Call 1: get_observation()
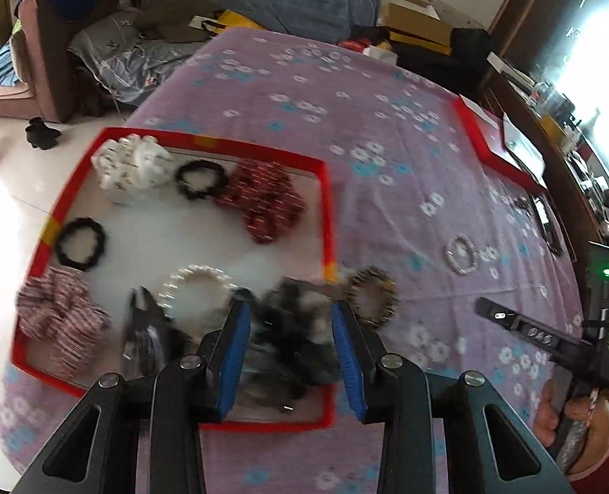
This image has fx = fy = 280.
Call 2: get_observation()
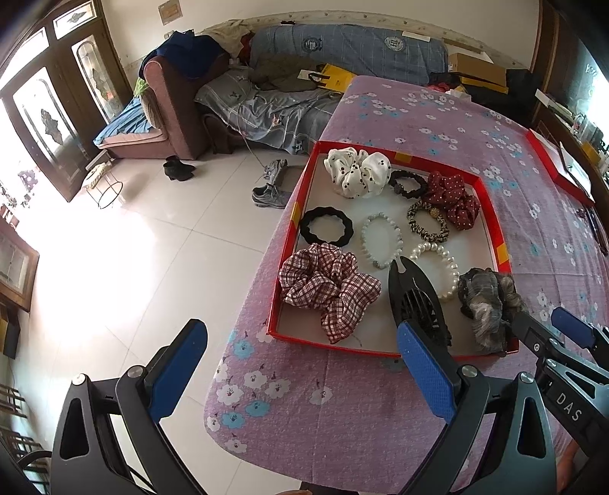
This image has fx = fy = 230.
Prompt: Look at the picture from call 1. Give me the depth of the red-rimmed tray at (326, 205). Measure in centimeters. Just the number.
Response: 28.0

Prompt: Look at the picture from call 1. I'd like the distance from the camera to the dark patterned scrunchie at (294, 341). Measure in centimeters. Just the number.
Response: 18.4

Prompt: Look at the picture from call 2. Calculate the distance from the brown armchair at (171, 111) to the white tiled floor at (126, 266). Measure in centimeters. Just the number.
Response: 106.6

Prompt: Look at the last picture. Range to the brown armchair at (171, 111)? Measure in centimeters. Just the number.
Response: 116.4

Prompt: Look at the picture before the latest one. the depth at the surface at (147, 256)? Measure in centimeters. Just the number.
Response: 21.4

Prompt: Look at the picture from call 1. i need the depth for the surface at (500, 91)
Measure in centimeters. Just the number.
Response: 88.7

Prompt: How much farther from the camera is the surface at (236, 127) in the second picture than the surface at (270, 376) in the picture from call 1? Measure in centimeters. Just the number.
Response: 112.7

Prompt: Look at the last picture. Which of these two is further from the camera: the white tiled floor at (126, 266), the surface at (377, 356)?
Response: white tiled floor at (126, 266)

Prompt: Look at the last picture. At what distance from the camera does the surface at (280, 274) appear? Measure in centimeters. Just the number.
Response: 19.2

